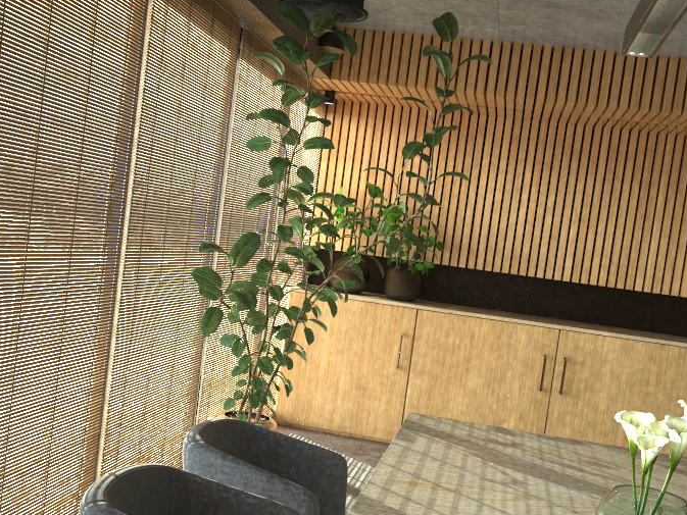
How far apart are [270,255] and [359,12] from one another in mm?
2685

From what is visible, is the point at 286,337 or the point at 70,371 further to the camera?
the point at 286,337

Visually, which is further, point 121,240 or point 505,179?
point 505,179

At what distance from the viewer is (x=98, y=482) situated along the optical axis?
2.85 m

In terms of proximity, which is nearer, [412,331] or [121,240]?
[121,240]

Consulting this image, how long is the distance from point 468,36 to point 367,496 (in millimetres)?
5006

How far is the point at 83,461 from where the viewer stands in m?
4.38

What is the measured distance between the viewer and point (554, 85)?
23.8 ft

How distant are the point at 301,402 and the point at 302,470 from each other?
13.6 ft

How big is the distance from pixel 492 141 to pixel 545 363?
225 centimetres

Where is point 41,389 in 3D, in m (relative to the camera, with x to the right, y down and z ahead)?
(-1.31, 0.57, 3.89)

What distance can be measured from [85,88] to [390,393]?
15.6ft

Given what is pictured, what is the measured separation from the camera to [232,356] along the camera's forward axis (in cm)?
670

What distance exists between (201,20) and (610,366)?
456cm

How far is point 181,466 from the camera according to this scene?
5.85 metres

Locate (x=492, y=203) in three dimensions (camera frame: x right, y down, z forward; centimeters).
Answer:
(142, -51, 866)

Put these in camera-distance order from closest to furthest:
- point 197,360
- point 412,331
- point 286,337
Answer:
point 197,360
point 286,337
point 412,331

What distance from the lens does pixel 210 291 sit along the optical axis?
5.50 metres

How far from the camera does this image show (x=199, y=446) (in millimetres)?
3559

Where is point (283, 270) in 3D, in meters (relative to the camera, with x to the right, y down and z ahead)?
(-0.40, 0.09, 6.03)

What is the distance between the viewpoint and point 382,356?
804cm

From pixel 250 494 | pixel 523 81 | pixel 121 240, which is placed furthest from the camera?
pixel 523 81

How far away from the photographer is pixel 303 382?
817 centimetres
